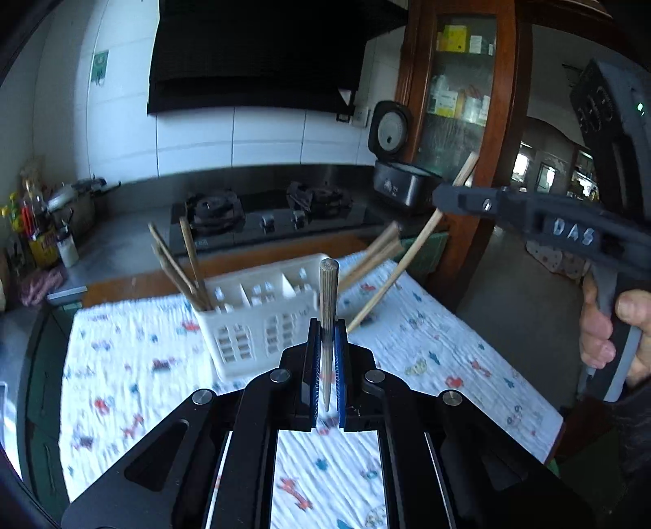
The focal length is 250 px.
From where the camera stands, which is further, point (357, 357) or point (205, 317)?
point (205, 317)

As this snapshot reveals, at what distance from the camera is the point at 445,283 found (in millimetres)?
1186

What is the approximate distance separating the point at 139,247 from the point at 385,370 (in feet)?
2.388

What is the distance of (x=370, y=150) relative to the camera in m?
1.092

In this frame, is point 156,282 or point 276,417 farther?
point 156,282

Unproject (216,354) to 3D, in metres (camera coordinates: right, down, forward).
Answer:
(-0.144, 0.118, 0.286)

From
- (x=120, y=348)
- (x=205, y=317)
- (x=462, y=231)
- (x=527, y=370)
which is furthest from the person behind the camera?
(x=527, y=370)

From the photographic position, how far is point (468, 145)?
967mm

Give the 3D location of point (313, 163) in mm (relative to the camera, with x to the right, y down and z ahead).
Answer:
(-74, -493, 1175)

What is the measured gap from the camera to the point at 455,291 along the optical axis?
49.29 inches

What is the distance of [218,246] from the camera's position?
0.657 meters

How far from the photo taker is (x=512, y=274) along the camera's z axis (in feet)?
8.187

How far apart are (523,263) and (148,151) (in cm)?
407.2

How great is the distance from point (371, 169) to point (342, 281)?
116.5 centimetres

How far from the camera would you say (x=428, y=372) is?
0.372 m

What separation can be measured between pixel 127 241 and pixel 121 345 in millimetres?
448

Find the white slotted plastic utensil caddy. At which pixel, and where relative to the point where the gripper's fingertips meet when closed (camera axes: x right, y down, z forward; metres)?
(261, 322), offset (-0.080, 0.036, 0.156)

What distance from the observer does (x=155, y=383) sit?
282 mm
